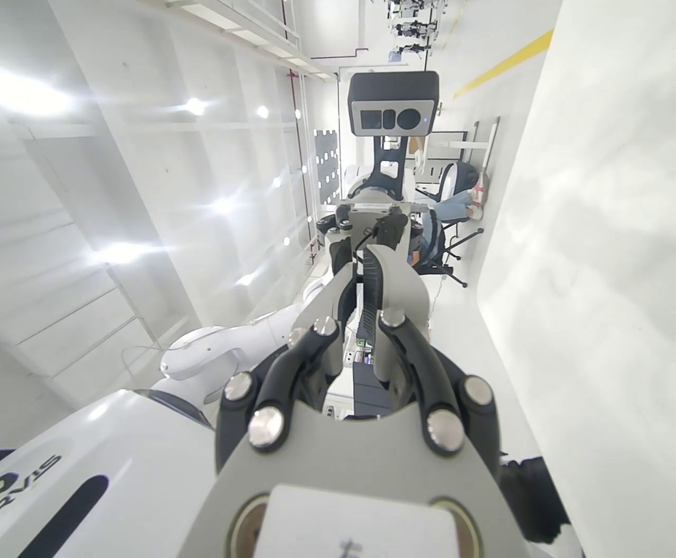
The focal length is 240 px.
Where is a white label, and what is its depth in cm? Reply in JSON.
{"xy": [306, 522], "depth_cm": 4.5}
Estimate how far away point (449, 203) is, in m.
2.39
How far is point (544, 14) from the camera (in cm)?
161.7
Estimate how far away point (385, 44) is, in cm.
545.7
